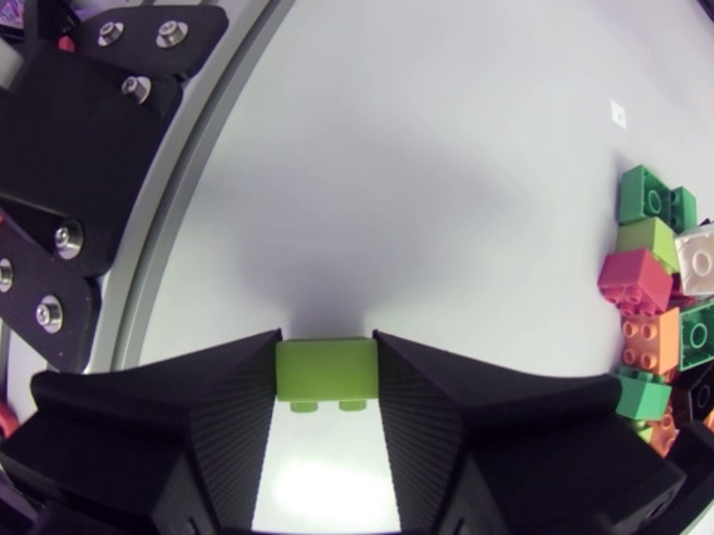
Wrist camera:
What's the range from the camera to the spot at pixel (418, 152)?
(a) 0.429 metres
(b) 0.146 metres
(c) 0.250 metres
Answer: (b) 0.146 metres
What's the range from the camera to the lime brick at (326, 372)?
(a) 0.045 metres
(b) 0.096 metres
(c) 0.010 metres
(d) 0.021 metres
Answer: (b) 0.096 metres
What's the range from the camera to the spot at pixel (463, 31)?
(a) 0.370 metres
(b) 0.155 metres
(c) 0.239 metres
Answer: (b) 0.155 metres
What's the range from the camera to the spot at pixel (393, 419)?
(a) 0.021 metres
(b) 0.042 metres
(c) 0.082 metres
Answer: (c) 0.082 metres
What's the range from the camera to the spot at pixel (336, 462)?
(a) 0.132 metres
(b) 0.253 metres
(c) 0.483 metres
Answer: (a) 0.132 metres
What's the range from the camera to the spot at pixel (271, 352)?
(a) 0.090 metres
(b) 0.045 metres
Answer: (a) 0.090 metres
